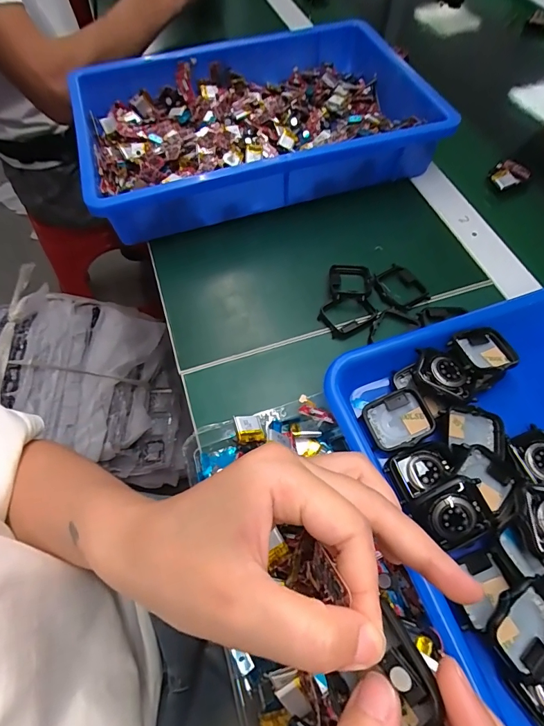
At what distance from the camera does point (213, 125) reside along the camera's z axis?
16.64 inches

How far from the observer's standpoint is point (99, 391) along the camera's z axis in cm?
75.4

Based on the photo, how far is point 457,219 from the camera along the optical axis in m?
0.394

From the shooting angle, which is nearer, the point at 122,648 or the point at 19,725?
the point at 19,725

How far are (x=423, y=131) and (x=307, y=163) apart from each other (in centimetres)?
11.3

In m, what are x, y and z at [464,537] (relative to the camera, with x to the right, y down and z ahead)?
(0.113, 0.103, 0.228)

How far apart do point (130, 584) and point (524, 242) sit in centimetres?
147.1

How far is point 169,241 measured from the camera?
0.404 metres

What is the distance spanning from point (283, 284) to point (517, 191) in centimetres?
125.2

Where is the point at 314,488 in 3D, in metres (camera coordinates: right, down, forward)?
(0.016, 0.047, 0.147)

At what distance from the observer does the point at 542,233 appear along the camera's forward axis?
1.258 m

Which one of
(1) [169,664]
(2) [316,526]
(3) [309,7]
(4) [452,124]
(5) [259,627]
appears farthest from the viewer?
(3) [309,7]

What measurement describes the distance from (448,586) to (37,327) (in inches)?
29.28

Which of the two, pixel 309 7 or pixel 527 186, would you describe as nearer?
pixel 309 7

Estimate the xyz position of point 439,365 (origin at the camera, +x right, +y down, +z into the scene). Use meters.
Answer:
(0.116, 0.002, 0.268)

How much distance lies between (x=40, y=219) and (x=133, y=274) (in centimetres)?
41.8

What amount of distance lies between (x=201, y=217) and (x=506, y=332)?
0.941ft

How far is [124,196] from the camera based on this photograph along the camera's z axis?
335 millimetres

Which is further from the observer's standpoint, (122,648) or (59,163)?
(59,163)

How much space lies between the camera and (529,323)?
29.3 centimetres

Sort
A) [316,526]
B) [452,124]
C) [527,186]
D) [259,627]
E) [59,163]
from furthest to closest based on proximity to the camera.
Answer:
[527,186] → [59,163] → [452,124] → [316,526] → [259,627]

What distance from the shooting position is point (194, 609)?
0.429ft

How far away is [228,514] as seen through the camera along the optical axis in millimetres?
145
